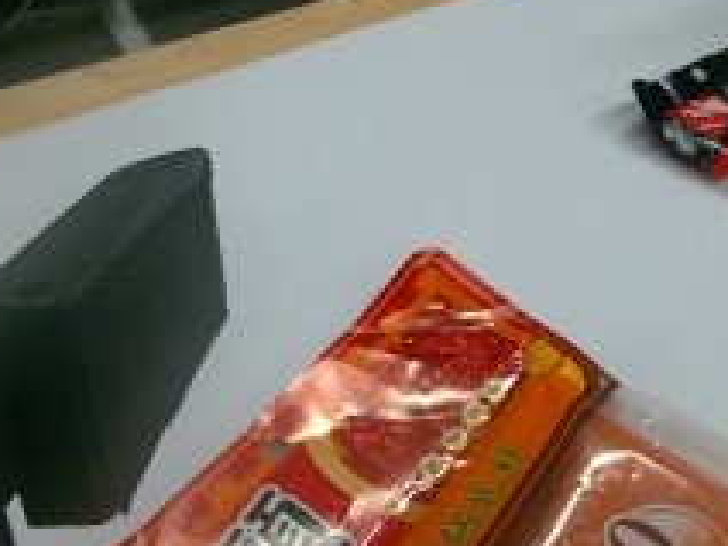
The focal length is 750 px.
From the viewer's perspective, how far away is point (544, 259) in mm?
300

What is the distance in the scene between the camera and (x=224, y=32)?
467mm

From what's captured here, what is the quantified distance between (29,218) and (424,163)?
0.171 metres

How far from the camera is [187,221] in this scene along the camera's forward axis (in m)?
0.093

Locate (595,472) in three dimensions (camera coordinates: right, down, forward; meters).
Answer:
(0.070, 0.060, 0.221)

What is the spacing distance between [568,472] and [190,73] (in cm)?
31.3

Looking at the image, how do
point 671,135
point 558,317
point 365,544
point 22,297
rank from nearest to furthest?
point 22,297, point 365,544, point 558,317, point 671,135

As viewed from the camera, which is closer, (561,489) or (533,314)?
(561,489)

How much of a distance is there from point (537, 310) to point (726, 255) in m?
0.089

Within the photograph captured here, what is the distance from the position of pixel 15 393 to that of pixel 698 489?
8.06 inches

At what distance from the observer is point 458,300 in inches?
10.68

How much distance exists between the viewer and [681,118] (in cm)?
33.6

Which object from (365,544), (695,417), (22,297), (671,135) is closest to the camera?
(22,297)

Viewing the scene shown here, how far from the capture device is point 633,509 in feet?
0.693

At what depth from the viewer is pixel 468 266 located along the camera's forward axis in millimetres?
300

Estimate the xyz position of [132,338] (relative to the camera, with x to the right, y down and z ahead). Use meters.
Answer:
(-0.024, 0.007, 0.081)

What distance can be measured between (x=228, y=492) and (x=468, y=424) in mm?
76

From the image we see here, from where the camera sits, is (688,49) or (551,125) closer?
(551,125)

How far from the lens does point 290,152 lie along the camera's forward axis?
1.164ft

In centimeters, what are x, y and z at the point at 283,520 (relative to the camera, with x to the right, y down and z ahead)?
(-2.2, 7.1, 22.3)

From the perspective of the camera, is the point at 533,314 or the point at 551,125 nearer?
the point at 533,314

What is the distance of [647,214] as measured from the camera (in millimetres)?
316

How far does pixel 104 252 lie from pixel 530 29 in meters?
0.399
